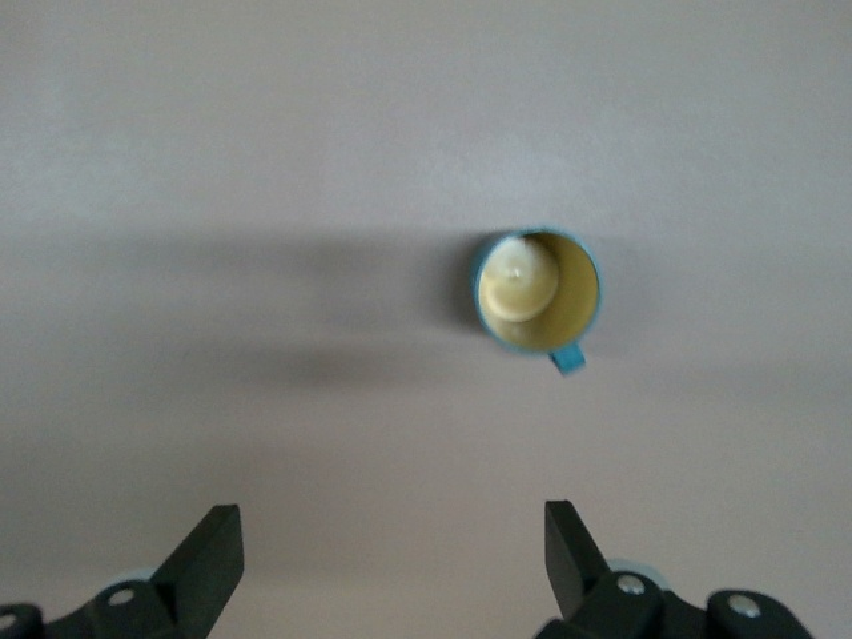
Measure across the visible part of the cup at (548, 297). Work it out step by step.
Real size ≈ 9.5 cm
Endpoints: (469, 276), (597, 311)
Size in the image = √((597 - 469)² + (311 - 276)²) = 133 px
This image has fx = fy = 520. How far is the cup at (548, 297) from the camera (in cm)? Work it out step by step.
Depth = focal length · real size / size in the image = 520 · 9.5 / 133 = 37.1 cm
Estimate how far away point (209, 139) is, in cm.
39.1
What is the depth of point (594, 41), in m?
0.377
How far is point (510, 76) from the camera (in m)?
0.382
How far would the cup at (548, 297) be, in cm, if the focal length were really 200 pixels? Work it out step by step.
Depth = focal length · real size / size in the image = 200 · 9.5 / 133 = 14.3 cm
